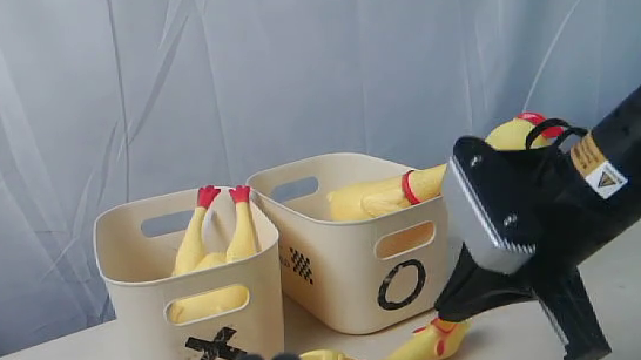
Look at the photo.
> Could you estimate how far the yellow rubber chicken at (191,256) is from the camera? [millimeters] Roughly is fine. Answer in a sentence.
The depth of the yellow rubber chicken at (191,256) is 632 mm.
